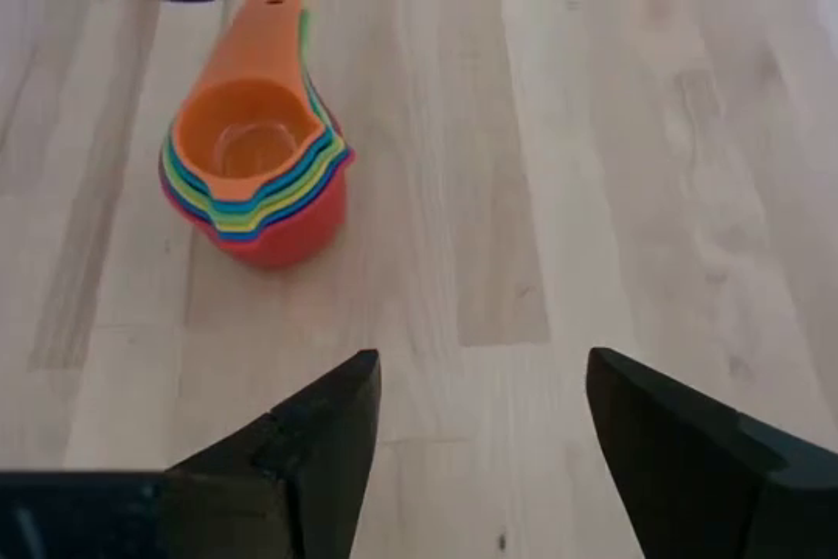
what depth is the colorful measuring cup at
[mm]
Roughly 239 millimetres from the viewpoint.
